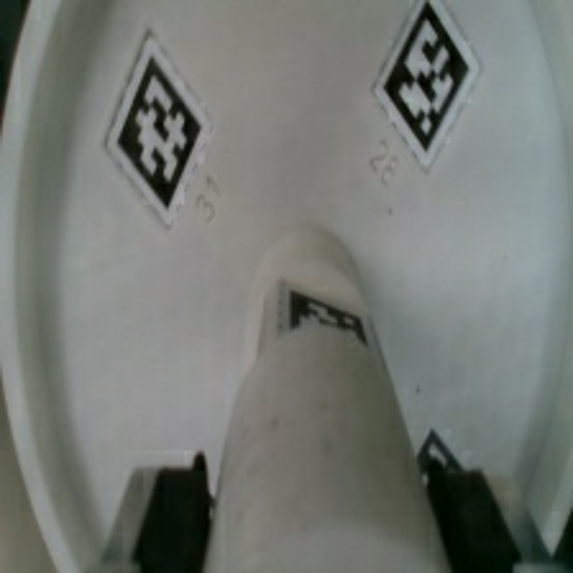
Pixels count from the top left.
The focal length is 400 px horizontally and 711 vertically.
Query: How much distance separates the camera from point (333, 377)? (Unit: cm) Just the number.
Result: 7.7
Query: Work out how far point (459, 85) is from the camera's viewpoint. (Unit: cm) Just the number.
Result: 13.5
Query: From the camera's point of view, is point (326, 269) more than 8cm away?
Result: Yes
